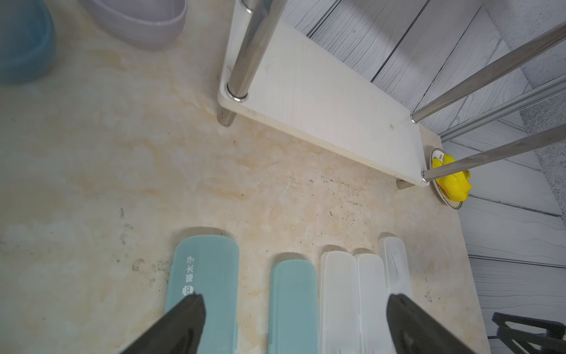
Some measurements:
remaining TCP advance to the teal case at [293, 282]? 13.4 cm.
Lateral offset, tool tip to the teal case at [293, 282]? Right by 0.5 cm.
